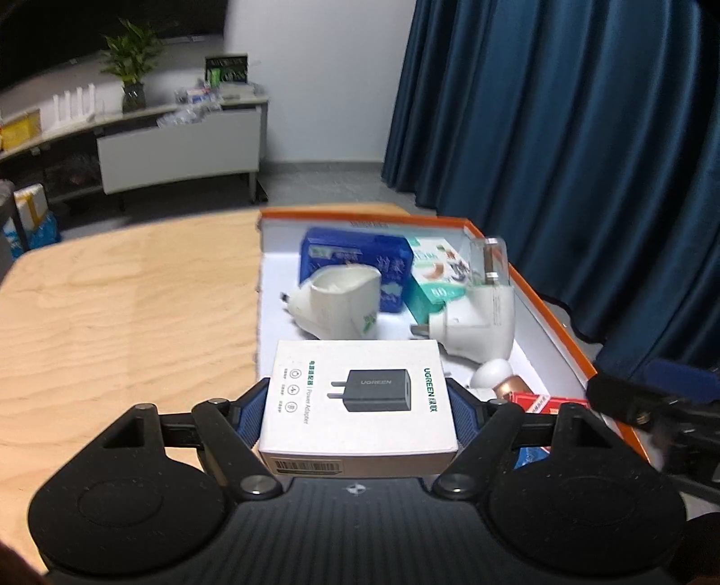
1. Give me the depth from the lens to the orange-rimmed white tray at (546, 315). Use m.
0.255 m
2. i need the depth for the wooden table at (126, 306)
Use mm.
241 mm
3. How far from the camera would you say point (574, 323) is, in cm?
89.0 cm
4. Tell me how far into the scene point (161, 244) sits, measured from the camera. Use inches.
12.6 in
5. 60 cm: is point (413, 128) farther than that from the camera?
yes
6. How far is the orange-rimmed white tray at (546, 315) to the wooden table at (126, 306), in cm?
36.3 cm
